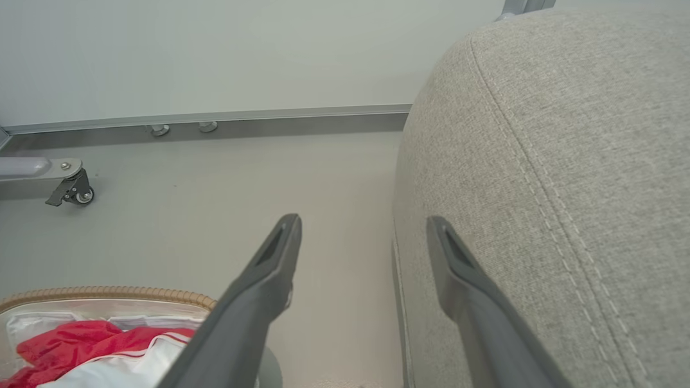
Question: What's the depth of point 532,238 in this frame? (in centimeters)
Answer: 13.6

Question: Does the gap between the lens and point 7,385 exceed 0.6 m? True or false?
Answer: False.

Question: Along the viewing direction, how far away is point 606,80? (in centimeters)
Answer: 15.9

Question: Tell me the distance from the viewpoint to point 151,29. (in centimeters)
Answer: 48.5

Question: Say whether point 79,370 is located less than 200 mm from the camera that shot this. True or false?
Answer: False.

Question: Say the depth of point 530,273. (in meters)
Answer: 0.131

